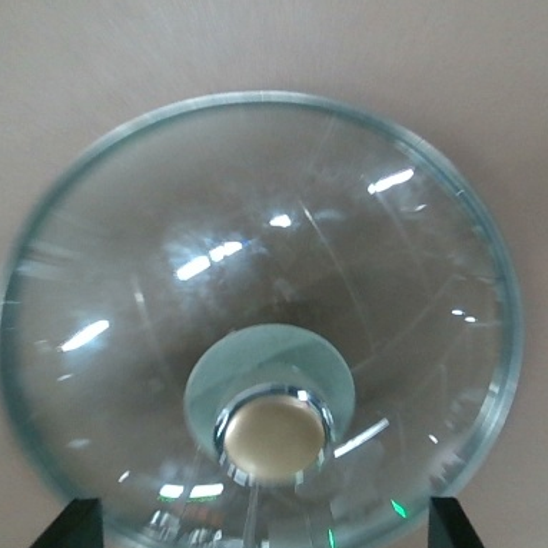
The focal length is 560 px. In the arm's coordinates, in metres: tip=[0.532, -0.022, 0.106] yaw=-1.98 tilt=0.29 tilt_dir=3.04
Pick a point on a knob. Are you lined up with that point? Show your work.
Knob: pixel (274, 435)
Spot straight below the gripper: (262, 413)
Gap right in the image ≈ 0.004 m
Gap up in the image ≈ -0.009 m
Image right, in the arm's axes = (cos(yaw), sin(yaw)) = (cos(-1.98), sin(-1.98)) = (-0.398, -0.917)
Image up, in the arm's axes = (-sin(yaw), cos(yaw)) = (0.917, -0.398)
Move = gap right × image right + gap up × image up = 0.004 × (-0.398, -0.917) + (-0.009) × (0.917, -0.398) = (-0.010, 0.000) m
Target = tip + move = (0.532, -0.022) + (-0.010, 0.000) = (0.522, -0.022) m
Distance to move = √((-0.010)² + 0.000²) = 0.010 m
Lined up (within 0.02 m)? 0.010 < 0.02, so yes
